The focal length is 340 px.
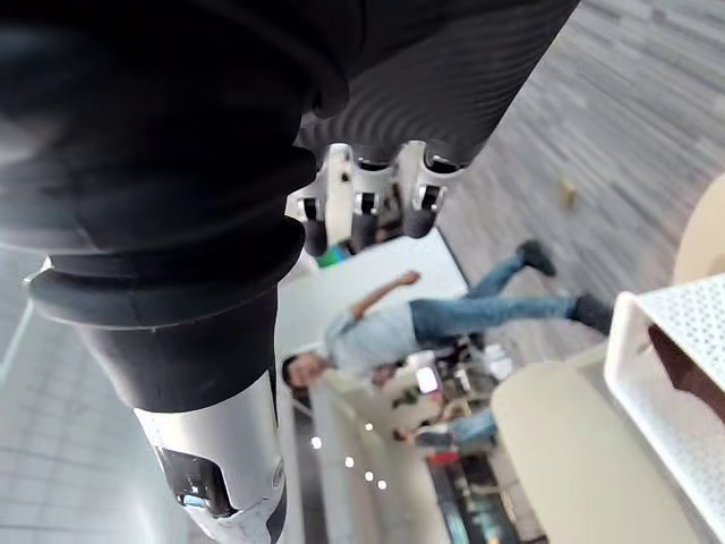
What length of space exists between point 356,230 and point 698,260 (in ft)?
1.963

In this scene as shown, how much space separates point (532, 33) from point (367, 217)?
4.34 inches

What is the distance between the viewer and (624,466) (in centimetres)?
55.8

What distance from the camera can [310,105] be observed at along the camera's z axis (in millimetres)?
66

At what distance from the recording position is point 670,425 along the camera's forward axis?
0.528 m

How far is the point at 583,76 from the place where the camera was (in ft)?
4.004

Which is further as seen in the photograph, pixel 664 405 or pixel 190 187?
pixel 664 405

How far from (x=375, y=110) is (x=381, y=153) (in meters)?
0.036

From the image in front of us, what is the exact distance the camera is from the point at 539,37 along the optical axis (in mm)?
74

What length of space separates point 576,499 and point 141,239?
77.9 centimetres

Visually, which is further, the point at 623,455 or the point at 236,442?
the point at 623,455

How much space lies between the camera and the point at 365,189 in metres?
0.157

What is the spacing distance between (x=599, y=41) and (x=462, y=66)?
145.8 centimetres

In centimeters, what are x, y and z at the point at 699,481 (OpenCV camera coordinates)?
(49.9, 28.1, 47.1)

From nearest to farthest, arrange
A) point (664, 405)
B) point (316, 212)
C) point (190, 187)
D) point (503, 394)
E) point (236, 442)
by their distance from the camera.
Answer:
point (190, 187) < point (236, 442) < point (316, 212) < point (664, 405) < point (503, 394)

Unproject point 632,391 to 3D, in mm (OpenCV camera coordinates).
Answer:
(485, 184, 584)

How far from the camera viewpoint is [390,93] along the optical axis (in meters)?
0.081

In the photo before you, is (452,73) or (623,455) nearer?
(452,73)

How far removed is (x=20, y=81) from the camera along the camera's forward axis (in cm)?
3.5

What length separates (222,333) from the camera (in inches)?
2.62

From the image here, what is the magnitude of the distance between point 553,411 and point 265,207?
78.3 centimetres

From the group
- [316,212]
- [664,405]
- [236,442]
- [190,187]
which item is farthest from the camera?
[664,405]

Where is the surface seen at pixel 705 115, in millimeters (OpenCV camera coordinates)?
(885, -425, 826)
